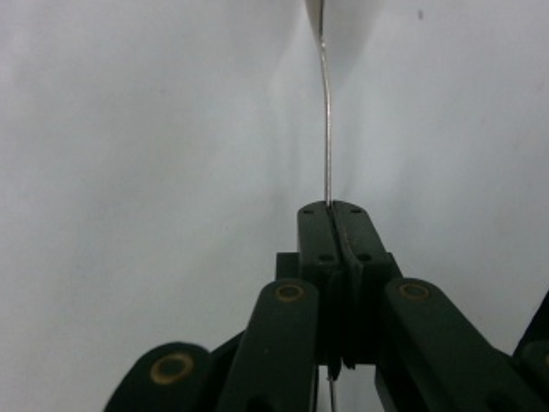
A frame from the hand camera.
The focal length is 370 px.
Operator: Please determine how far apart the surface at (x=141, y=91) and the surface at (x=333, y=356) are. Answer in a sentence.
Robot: It's about 10.4 cm.
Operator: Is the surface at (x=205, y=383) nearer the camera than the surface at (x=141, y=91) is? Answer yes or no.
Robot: yes
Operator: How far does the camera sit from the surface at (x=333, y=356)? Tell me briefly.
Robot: 8.2 cm or so.
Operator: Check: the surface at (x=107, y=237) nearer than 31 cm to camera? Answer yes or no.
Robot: yes
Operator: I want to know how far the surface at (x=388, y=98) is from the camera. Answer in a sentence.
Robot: It's about 12.2 cm away.
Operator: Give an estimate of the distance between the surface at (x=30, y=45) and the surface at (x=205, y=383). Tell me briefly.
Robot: Close to 13.6 cm.
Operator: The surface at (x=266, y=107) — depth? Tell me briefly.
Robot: 12.6 cm, roughly.
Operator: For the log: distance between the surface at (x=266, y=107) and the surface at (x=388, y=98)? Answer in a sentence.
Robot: It's about 4.1 cm.
